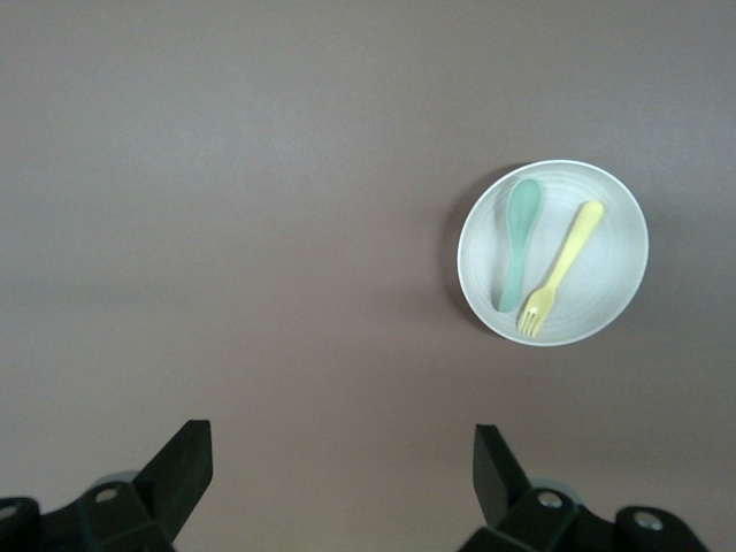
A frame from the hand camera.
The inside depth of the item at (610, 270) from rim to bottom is 2.2cm.
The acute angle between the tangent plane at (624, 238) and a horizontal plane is 33 degrees.
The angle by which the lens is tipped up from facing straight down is 12 degrees.
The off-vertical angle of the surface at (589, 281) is 88 degrees.
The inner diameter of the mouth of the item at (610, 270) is 19.2cm.
